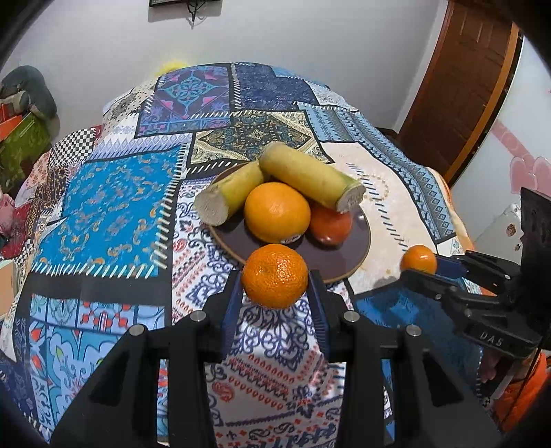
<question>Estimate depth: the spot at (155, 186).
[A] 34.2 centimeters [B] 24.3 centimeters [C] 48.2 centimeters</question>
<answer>B</answer>
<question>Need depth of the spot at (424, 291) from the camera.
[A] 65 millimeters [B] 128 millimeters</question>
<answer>B</answer>
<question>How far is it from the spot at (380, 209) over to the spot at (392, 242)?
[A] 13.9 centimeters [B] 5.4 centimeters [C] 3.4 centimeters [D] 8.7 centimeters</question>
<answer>B</answer>
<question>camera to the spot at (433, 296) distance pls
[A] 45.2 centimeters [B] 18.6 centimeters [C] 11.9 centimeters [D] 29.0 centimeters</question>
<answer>C</answer>
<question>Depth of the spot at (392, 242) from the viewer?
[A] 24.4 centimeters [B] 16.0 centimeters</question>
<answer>A</answer>
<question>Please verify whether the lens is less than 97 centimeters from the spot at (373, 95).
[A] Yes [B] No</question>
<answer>B</answer>
